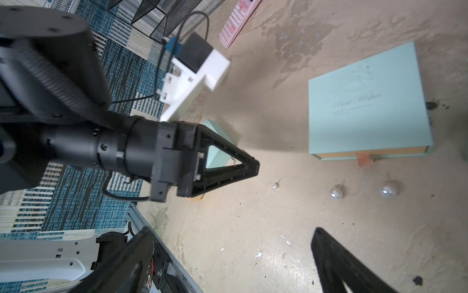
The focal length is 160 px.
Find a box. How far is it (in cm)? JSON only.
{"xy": [368, 113], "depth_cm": 16.2}
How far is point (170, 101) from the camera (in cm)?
17.6
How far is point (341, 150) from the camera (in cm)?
17.0
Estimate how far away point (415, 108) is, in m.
0.139
